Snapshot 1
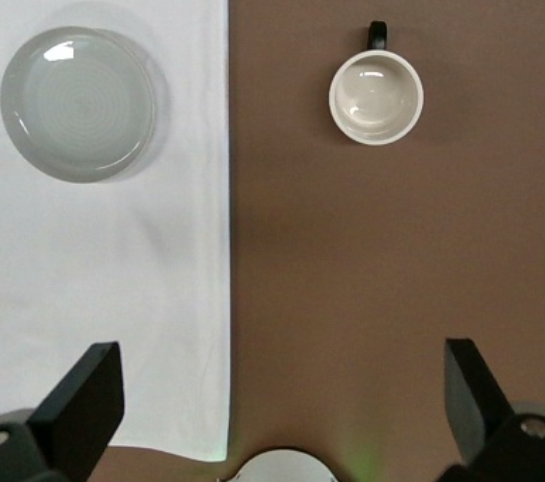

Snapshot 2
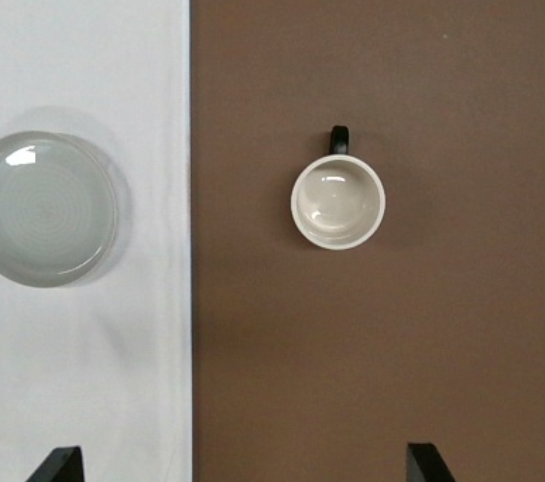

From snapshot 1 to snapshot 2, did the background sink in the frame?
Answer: Yes.
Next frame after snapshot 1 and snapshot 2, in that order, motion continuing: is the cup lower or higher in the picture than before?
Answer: Lower.
